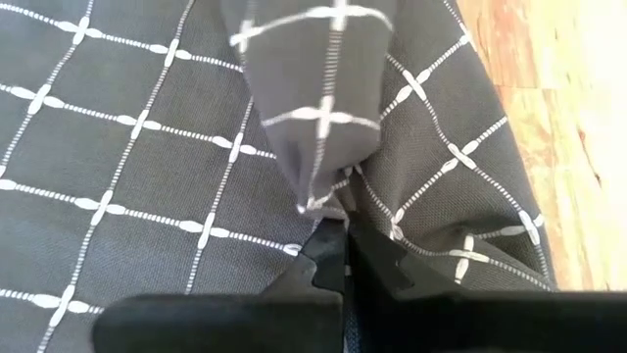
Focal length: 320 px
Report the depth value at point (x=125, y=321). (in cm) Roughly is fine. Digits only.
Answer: 3
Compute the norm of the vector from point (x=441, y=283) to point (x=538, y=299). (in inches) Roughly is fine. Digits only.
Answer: 1
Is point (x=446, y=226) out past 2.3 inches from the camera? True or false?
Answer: true
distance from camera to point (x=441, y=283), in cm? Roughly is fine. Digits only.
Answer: 6
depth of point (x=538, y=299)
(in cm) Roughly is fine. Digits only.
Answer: 3
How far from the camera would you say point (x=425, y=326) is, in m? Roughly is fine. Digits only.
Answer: 0.05
